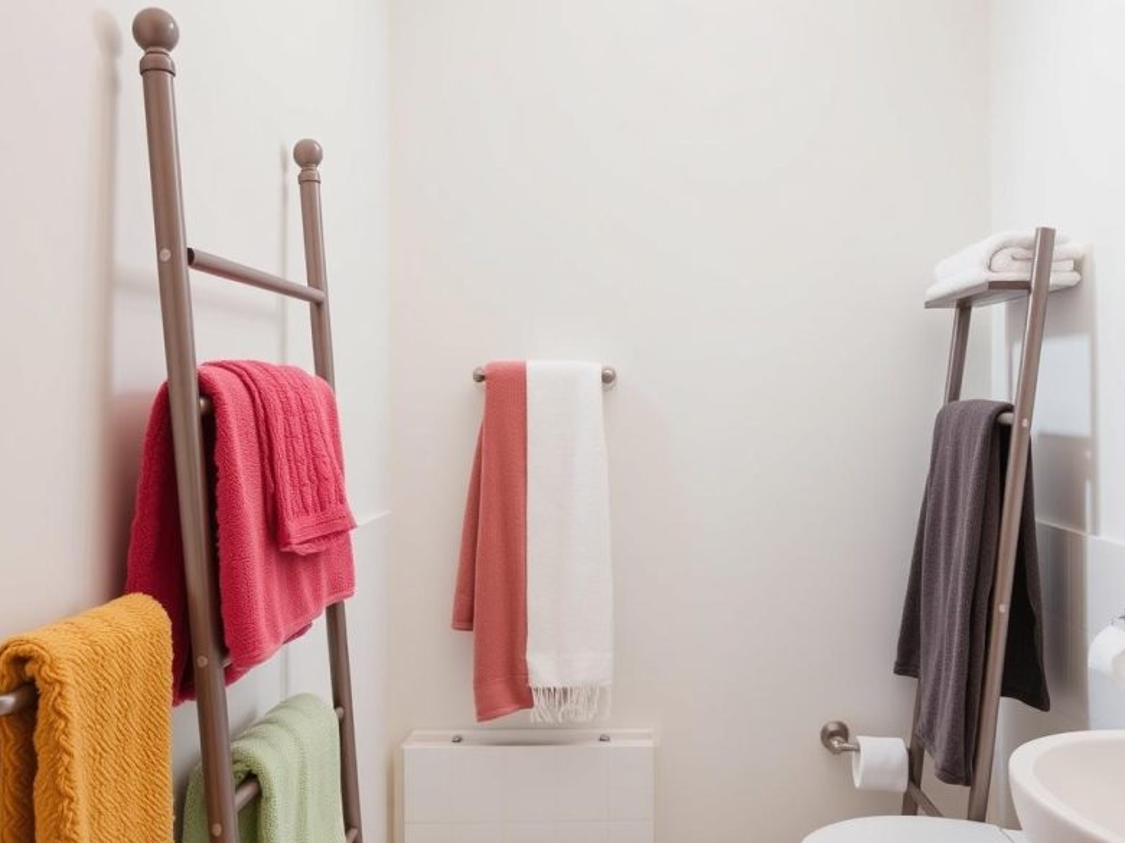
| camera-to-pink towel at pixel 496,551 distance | 2.5m |
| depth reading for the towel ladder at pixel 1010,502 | 2.1m |
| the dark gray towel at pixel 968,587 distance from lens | 2.2m |
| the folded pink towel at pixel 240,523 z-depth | 1.5m |
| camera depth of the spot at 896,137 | 2.6m |
